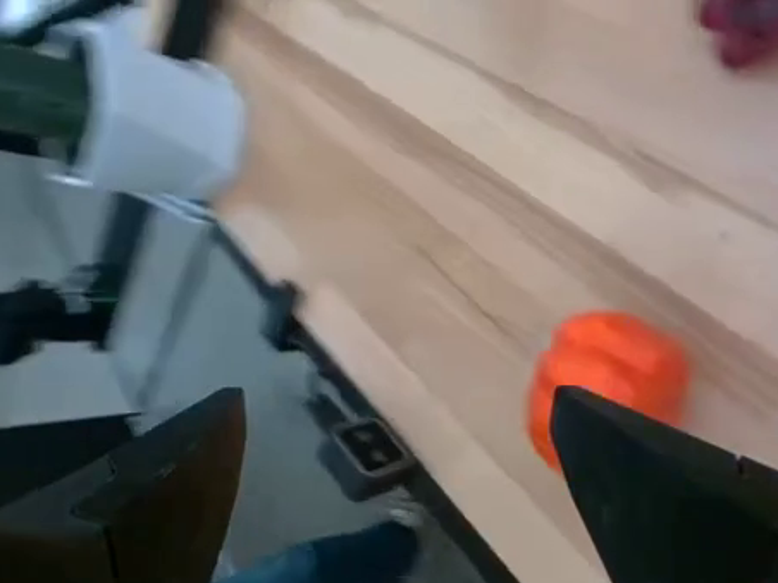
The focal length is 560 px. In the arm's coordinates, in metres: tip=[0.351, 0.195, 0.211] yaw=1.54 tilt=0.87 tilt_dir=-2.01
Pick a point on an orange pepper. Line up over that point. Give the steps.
Orange pepper: pixel (610, 355)
Going straight down, the gripper lands at: (680, 344)
Gap right in the picture ≈ -0.020 m
Gap up in the picture ≈ -0.004 m
Picture right, in the arm's axes = (cos(yaw), sin(yaw)) = (cos(1.54), sin(1.54)) = (0.031, 1.000)
Picture up, in the arm's axes = (-sin(yaw), cos(yaw)) = (-1.000, 0.031)
Move = gap right · picture right + gap up · picture up = -0.020 · (0.031, 1.000) + (-0.004) · (-1.000, 0.031) = (0.003, -0.020) m
New position = tip + move = (0.351, 0.195) + (0.003, -0.020) = (0.354, 0.175) m
Distance to move = √(0.003² + (-0.020)²) = 0.02022 m
Lined up to begin with (within 0.02 m)? 0.02022 ≥ 0.02, so no
